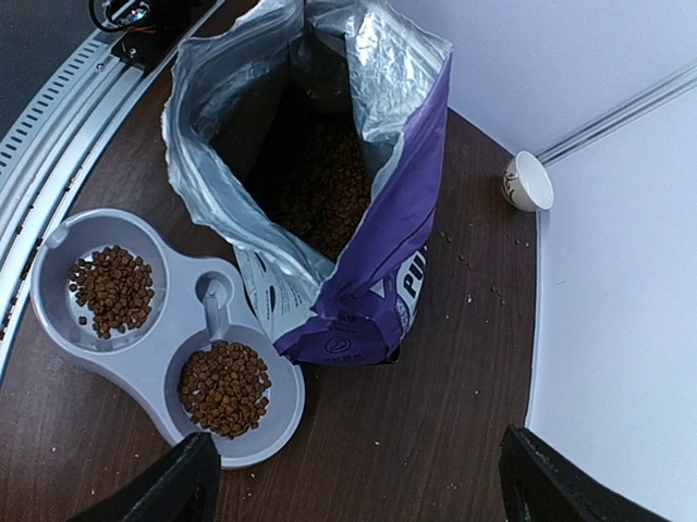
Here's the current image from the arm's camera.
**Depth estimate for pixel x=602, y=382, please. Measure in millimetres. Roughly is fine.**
It's about 467 millimetres away.

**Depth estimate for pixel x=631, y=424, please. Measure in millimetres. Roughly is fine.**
It's about 393 millimetres away.

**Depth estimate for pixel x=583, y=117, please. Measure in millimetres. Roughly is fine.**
It's about 637 millimetres away.

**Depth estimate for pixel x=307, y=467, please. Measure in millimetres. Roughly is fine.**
It's about 355 millimetres away.

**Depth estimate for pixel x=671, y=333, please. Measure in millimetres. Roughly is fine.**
It's about 394 millimetres away.

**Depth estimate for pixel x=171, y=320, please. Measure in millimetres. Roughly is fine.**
It's about 288 millimetres away.

